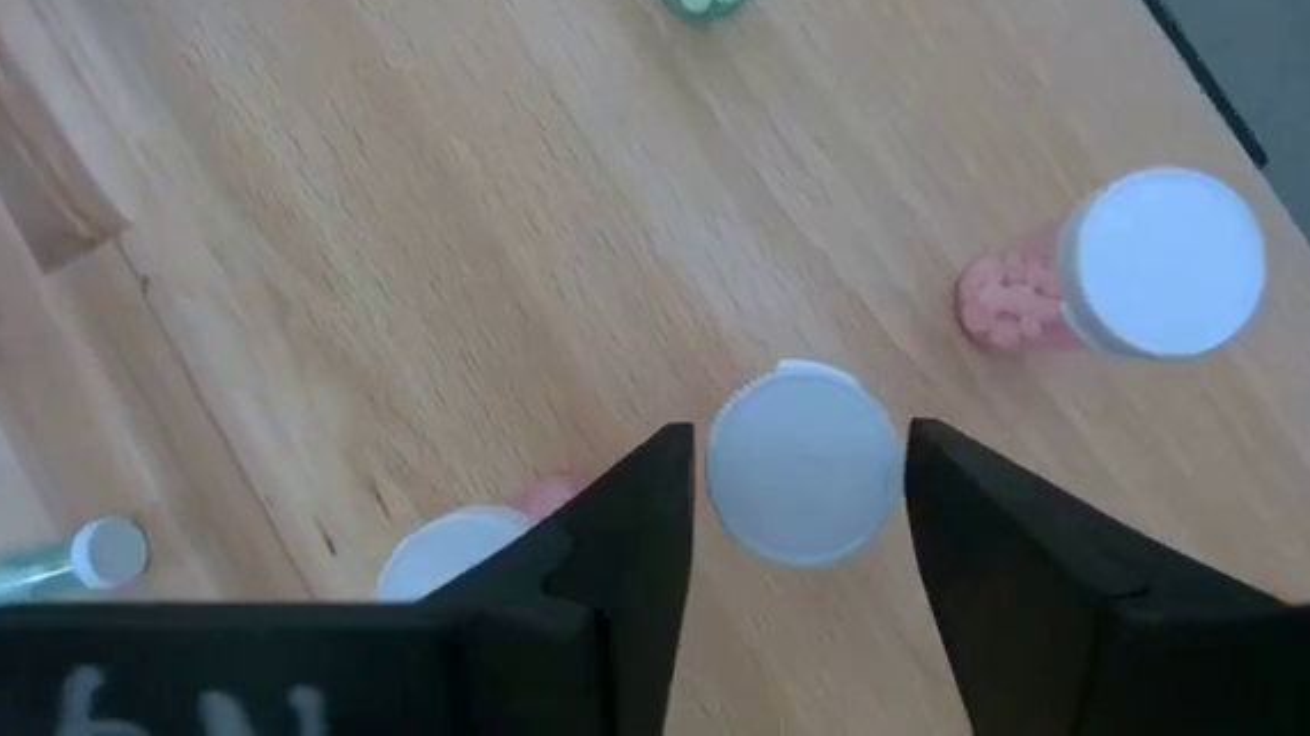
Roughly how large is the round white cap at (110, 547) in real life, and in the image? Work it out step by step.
True span ≈ 2.7 cm
Edges: (110, 517), (110, 588)
Apparent span = 588 - 517 = 71 px
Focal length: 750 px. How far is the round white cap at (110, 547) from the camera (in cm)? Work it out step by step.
Depth = focal length · true span / apparent span = 750 · 2.7 / 71 = 28.5 cm
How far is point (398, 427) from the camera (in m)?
0.305
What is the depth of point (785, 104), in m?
0.163
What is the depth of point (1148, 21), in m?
0.165
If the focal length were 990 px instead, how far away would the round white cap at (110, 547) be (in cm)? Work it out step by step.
Depth = focal length · true span / apparent span = 990 · 2.7 / 71 = 37.6 cm
